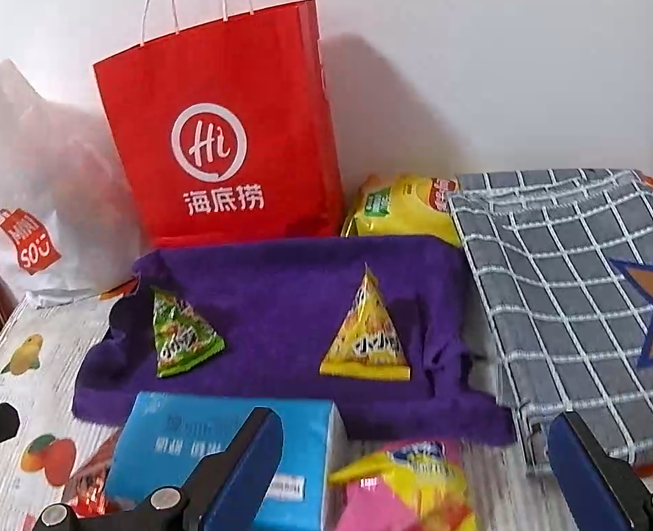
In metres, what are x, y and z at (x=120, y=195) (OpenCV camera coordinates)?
(-0.261, -0.090, 0.478)

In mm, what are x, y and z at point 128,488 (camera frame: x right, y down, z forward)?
(-135, 135, 221)

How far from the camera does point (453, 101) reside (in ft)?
1.501

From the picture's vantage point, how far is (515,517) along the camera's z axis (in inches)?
8.41

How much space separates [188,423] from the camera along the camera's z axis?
250mm

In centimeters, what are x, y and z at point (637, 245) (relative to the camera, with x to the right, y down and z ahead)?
(30.9, -2.7, 33.9)

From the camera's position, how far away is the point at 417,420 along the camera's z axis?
0.860 ft

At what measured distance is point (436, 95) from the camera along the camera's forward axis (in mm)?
456

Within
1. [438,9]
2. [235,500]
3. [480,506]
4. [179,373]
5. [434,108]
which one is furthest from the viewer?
[434,108]

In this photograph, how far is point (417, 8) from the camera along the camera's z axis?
400mm

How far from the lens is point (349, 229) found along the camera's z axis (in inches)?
17.60

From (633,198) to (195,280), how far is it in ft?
1.618

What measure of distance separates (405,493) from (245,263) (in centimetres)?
31.6

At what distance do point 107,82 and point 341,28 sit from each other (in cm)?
25.8

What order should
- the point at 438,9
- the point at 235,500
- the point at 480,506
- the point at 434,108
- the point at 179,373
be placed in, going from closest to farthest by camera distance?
the point at 235,500, the point at 480,506, the point at 179,373, the point at 438,9, the point at 434,108

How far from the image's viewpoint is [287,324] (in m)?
0.392

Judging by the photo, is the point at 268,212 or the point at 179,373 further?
the point at 268,212

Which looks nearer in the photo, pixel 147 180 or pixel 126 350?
pixel 126 350

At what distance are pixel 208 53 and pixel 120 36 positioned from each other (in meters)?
0.224

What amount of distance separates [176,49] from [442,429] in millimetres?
390

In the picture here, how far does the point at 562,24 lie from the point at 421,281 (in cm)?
34.8

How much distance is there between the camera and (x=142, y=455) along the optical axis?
0.776ft

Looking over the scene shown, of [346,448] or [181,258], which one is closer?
[346,448]
